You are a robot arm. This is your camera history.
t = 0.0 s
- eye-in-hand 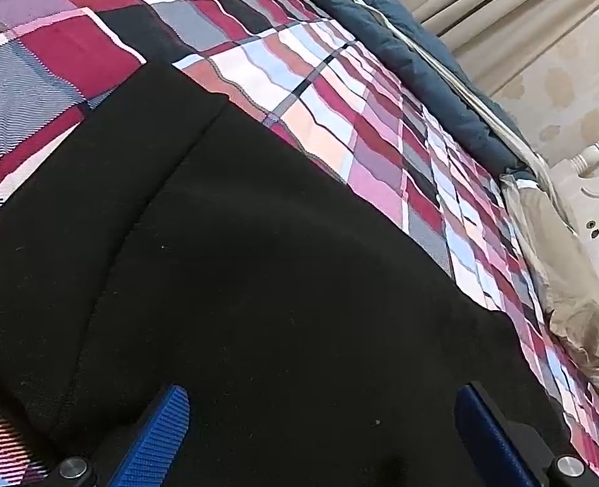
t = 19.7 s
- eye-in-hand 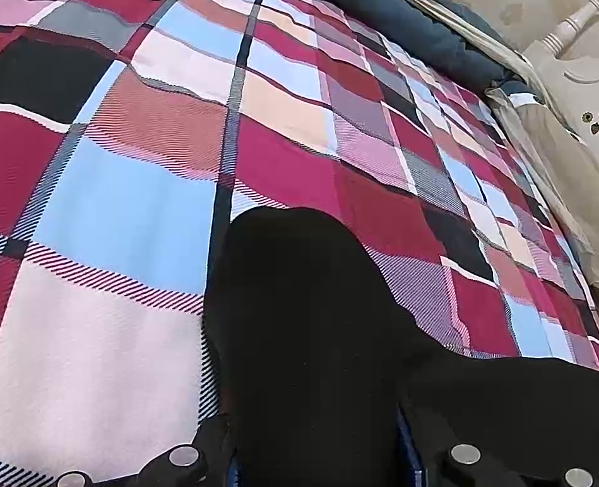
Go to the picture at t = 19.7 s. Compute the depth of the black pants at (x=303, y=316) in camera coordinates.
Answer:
roughly 97 millimetres
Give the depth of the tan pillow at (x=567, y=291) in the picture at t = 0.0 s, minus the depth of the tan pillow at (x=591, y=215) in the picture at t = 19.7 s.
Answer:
73 millimetres
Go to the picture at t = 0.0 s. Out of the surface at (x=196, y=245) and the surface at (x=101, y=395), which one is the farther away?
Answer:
the surface at (x=196, y=245)
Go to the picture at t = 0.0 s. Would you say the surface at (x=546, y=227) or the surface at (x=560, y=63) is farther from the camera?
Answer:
the surface at (x=560, y=63)
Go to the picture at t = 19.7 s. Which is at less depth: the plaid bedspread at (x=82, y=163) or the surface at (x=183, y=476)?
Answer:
the surface at (x=183, y=476)
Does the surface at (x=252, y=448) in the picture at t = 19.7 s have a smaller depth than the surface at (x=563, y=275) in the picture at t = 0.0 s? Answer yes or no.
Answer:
yes
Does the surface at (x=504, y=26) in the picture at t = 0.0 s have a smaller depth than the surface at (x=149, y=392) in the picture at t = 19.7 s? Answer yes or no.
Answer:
no
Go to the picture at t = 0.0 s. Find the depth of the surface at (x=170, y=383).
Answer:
roughly 102 millimetres
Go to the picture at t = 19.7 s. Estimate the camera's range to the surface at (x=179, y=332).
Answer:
roughly 106 millimetres
